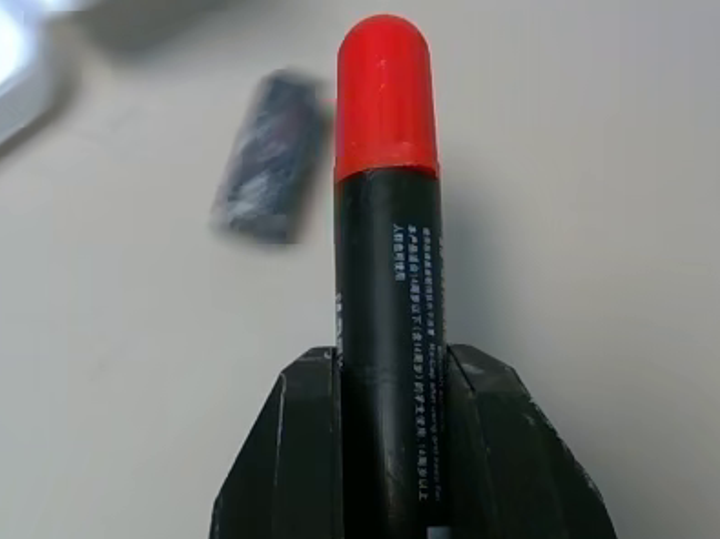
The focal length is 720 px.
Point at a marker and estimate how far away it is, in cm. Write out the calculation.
Location: (390, 330)
Edges: (337, 345), (443, 340)
Apparent span = √((443 - 337)² + (345 - 340)²) = 106 px
True span ≈ 1.6 cm
Depth = focal length · true span / apparent span = 720 · 1.6 / 106 = 10.9 cm
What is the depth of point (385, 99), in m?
0.119
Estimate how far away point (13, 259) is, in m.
0.192
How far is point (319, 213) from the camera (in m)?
0.199
